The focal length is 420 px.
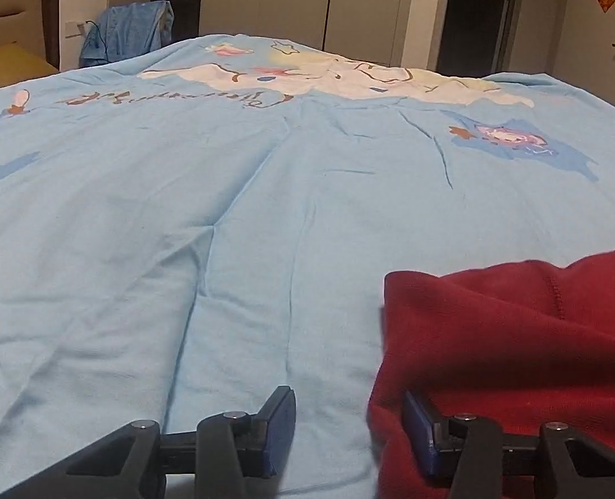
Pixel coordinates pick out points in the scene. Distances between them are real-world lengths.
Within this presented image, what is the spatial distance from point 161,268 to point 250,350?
2.69 inches

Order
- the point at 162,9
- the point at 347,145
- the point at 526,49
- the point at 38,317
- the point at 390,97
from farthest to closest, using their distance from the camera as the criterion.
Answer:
1. the point at 526,49
2. the point at 162,9
3. the point at 390,97
4. the point at 347,145
5. the point at 38,317

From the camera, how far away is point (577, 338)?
131mm

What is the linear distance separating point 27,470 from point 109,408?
4.1cm

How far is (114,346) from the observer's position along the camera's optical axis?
0.162m

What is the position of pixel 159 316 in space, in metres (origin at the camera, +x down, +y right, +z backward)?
(0.029, -0.069, -0.182)

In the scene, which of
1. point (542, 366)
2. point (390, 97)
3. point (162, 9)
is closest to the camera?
point (542, 366)

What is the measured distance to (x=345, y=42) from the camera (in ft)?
8.415

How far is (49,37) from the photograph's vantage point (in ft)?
5.164

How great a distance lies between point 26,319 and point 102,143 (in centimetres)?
32.6

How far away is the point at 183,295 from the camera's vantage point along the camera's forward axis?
7.93 inches

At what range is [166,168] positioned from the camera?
34.8 cm

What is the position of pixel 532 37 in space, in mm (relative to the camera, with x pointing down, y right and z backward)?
(-2133, 2070, -3263)

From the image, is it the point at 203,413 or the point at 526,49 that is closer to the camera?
the point at 203,413

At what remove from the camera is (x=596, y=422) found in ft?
0.372

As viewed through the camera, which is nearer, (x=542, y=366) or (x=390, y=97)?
(x=542, y=366)

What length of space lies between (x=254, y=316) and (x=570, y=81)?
9.016 feet

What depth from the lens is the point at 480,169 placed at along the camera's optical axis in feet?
1.422

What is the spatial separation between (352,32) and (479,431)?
9.413ft

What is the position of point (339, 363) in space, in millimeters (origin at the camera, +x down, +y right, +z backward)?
(49, 14, -177)

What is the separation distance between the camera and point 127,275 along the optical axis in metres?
0.201

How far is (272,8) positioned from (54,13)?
1.459 metres

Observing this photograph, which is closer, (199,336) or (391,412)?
(391,412)
